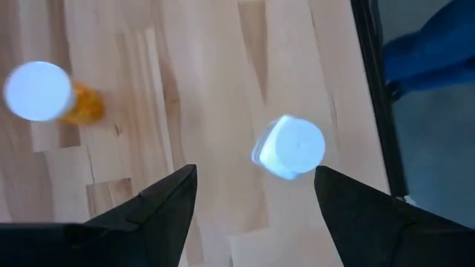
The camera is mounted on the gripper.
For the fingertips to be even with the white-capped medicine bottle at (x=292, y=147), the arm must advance 6 cm.
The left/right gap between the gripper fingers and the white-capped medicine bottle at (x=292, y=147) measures 3 cm right.
